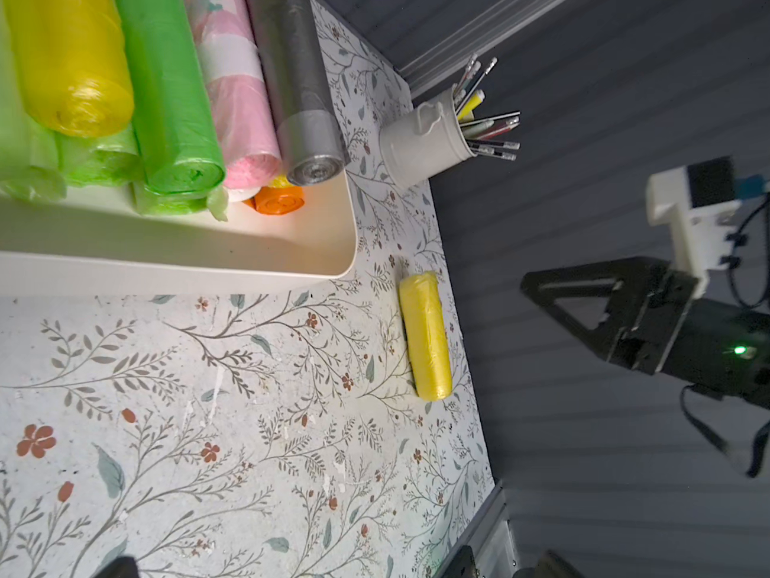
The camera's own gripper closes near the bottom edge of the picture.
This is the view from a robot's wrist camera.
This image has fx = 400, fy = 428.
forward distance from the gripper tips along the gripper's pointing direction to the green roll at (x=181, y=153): 16.8 centimetres
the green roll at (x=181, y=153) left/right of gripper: left
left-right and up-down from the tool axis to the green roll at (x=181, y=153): 7.9 centimetres to the left and 7.9 centimetres up
